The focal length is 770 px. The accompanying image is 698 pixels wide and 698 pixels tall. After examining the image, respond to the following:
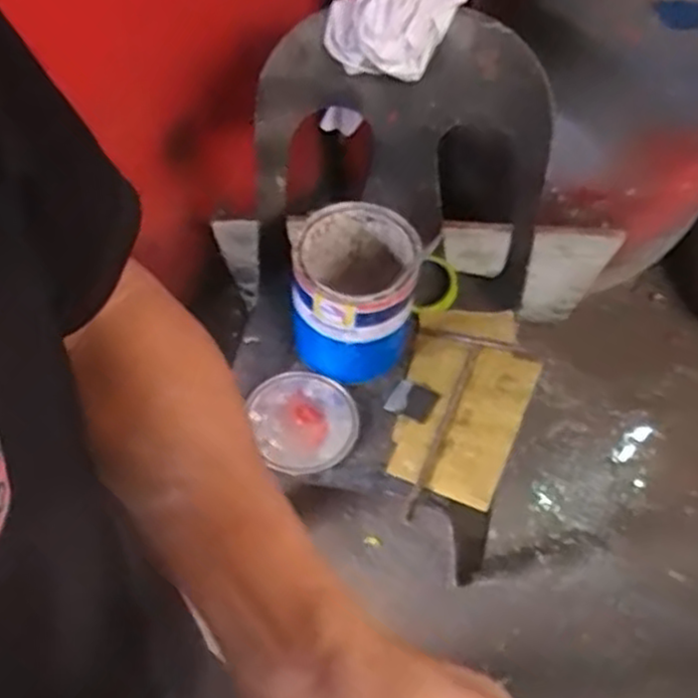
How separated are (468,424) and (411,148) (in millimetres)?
381

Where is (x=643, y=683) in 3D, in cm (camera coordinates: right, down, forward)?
(47.5, 54.0, 125.4)

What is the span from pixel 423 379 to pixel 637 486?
22.03 inches

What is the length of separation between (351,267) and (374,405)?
0.687 feet

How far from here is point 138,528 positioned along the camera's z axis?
35.2 centimetres

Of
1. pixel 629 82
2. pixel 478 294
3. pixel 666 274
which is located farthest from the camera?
pixel 666 274

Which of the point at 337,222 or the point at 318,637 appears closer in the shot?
the point at 318,637

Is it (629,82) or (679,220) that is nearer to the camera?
(629,82)

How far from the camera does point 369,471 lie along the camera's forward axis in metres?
1.010

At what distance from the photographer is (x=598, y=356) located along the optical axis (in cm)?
151.6

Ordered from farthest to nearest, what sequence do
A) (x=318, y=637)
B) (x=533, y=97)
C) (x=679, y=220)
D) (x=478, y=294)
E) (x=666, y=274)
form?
(x=666, y=274), (x=679, y=220), (x=478, y=294), (x=533, y=97), (x=318, y=637)

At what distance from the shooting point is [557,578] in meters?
1.306

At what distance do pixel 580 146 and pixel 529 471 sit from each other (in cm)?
59.4

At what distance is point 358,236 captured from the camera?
42.06 inches

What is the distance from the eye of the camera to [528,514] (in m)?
1.369

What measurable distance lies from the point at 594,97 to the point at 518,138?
0.179m

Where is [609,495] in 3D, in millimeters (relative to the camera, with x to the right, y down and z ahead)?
(467, 262, 1389)

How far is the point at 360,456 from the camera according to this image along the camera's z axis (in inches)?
40.25

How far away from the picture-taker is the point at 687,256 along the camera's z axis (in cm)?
148.2

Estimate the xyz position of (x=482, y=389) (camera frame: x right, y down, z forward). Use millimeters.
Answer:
(183, 56, 1063)

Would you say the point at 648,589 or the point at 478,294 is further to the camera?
the point at 648,589

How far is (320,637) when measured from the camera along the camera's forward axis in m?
0.300

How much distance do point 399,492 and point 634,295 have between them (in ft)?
2.628
